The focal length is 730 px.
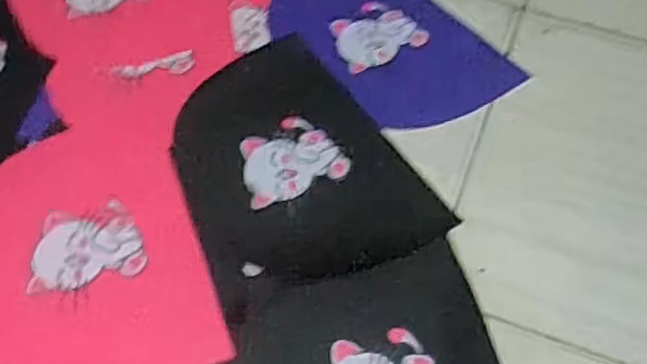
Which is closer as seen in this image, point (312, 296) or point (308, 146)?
point (312, 296)

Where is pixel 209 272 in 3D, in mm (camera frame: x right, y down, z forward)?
(-103, 82, 654)

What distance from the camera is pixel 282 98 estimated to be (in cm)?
77.2

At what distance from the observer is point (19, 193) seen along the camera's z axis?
0.691 m

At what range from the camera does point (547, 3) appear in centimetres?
86.6

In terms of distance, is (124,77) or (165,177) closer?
(165,177)

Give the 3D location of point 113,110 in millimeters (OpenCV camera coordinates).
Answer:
(-221, -76, 759)

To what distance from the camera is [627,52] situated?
0.795 metres

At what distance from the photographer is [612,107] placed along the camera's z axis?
751 millimetres

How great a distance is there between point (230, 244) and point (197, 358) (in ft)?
0.365

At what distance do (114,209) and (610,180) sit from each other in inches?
18.80

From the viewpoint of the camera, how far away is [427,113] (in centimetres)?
77.6

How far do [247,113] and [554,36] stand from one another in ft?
1.198

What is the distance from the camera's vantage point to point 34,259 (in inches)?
25.63

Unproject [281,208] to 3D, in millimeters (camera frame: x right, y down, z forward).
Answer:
(-40, 26, 694)

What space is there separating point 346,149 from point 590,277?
0.846 ft

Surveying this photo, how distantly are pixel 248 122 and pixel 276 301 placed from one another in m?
0.202

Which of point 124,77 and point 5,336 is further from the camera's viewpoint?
point 124,77

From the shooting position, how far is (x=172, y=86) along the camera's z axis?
77.6cm

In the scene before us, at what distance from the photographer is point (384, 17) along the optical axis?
839 millimetres

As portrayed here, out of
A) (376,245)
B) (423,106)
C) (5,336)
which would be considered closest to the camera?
(5,336)

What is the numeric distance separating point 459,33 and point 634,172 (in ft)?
0.809

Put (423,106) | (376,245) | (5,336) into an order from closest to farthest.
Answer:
(5,336) → (376,245) → (423,106)
